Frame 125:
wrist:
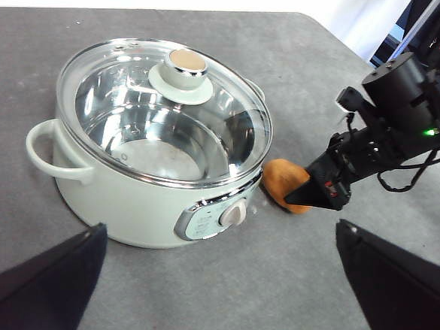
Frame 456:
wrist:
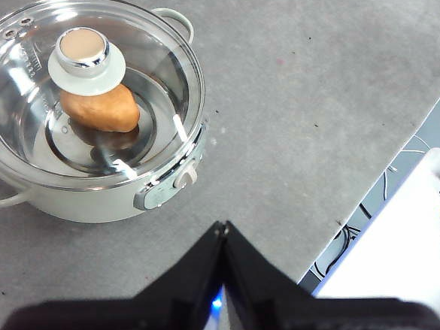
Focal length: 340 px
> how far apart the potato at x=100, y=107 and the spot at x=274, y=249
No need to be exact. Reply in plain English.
A string stretched from the potato at x=100, y=107 to the spot at x=274, y=249 would measure 11 inches.
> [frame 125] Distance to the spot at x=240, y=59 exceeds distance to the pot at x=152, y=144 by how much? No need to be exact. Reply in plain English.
From the camera, the spot at x=240, y=59 is more distant than the pot at x=152, y=144 by 12 inches.
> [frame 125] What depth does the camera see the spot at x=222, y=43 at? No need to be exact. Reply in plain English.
The range from the camera to the spot at x=222, y=43 is 32 inches.
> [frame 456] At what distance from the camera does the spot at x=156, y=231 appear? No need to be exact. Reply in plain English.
The spot at x=156, y=231 is at a depth of 18 inches.
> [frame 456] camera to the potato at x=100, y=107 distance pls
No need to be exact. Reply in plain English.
The distance from the camera to the potato at x=100, y=107 is 15 inches.
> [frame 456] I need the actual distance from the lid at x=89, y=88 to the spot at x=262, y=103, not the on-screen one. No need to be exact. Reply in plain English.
The vector from the lid at x=89, y=88 to the spot at x=262, y=103 has a length of 12 inches.
